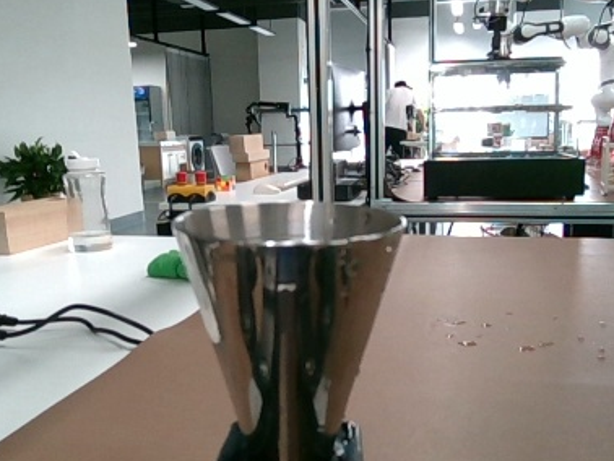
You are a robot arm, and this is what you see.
the camera and the surface at (588, 325) more than 200 centimeters apart? Yes or no? Answer: no
how far the jigger at (291, 309) from the surface at (410, 219)
It may not be in the frame, in which case answer null. Answer: Best guess: 181.7 centimeters.
How far back from the lens is the surface at (296, 275)? Answer: It's roughly 11.2 centimeters from the lens.
